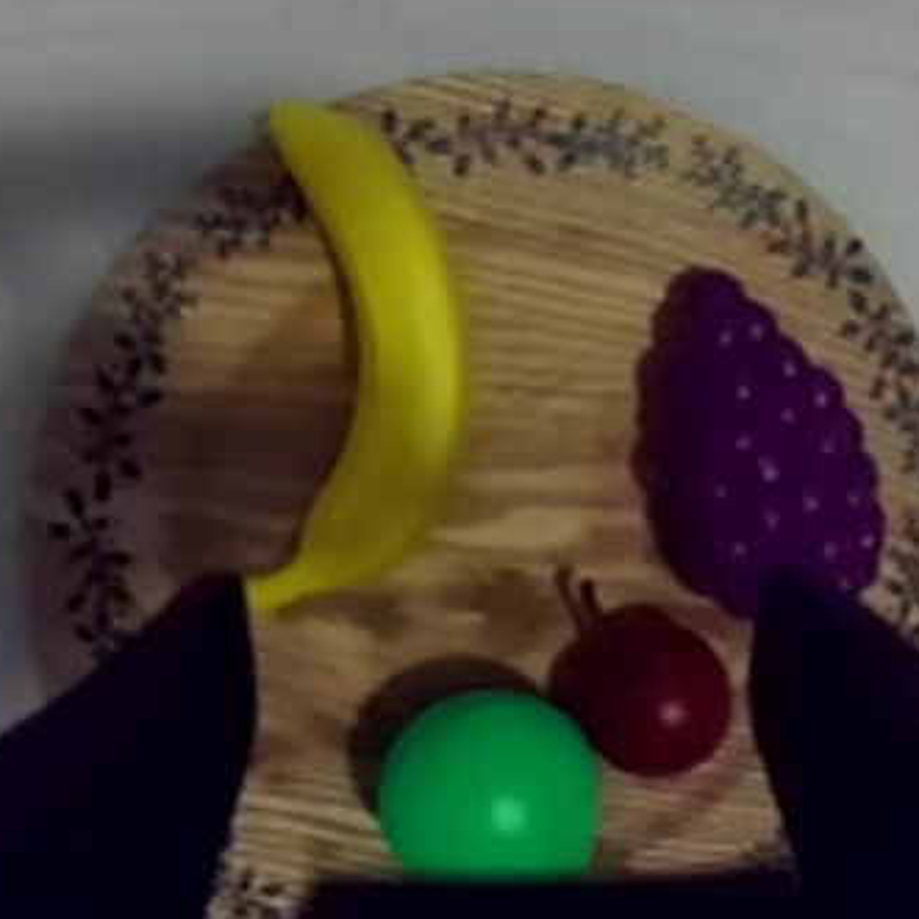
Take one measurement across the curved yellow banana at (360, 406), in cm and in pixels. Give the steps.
Actual size: about 14.0 cm
Edge pixels: (352, 583), (374, 131)
Size in pixels = sqrt((374 - 352)^2 + (583 - 131)^2) = 453 px
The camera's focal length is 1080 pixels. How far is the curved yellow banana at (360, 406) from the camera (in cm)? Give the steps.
Distance from the camera = focal length * actual size / size in pixels = 1080 * 14.0 / 453 = 33.4 cm
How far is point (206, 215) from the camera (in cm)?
33.4
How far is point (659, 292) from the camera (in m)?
0.362
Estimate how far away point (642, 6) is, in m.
0.379
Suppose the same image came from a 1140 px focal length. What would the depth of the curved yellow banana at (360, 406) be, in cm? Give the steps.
Distance from the camera = focal length * actual size / size in pixels = 1140 * 14.0 / 453 = 35.2 cm
